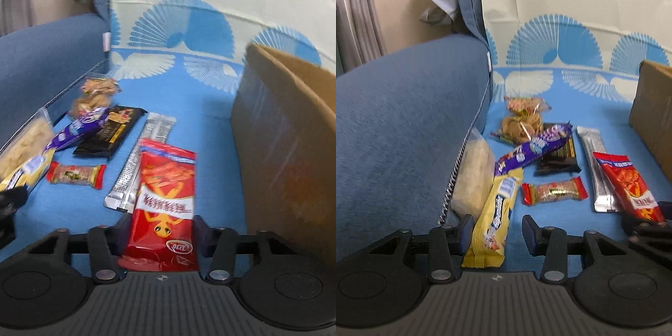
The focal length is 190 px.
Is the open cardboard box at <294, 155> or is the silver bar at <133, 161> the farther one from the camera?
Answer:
The silver bar sits farther back.
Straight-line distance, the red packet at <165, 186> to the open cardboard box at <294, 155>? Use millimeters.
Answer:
Straight line: 113 mm.
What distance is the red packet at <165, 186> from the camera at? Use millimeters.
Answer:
I'd say 177 mm.
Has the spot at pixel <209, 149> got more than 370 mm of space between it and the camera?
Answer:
no
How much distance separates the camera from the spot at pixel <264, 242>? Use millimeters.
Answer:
I'd say 76 mm.
